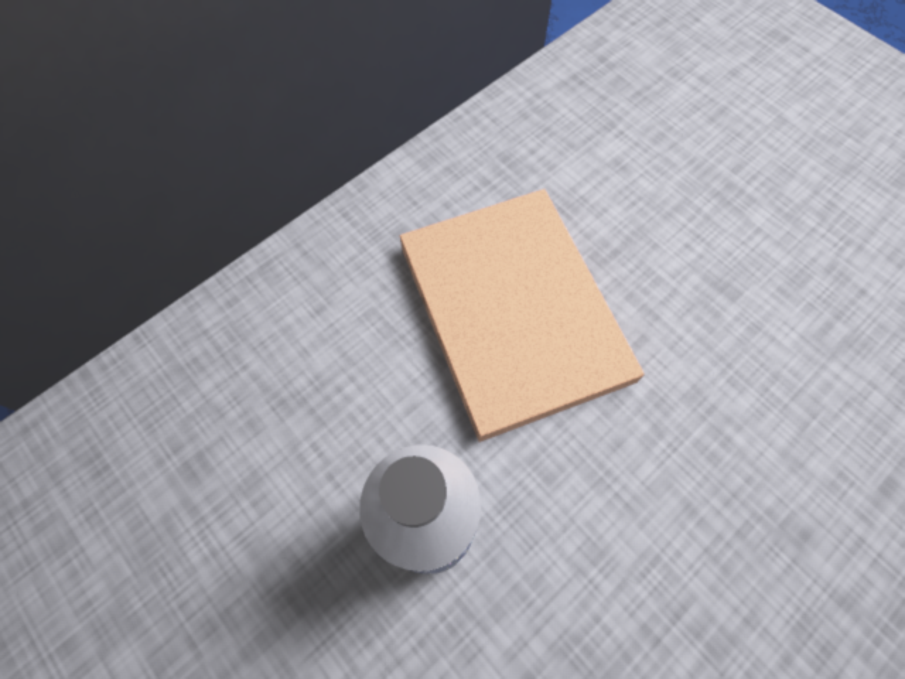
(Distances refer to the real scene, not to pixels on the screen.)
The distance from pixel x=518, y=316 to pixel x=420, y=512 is 24.3 centimeters.
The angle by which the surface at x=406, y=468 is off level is 0 deg.
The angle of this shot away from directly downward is 23 deg.
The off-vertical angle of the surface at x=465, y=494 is 28 deg.
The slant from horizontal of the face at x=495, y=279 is 0 deg.
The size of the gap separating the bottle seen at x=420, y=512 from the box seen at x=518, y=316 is 4.0 centimeters.
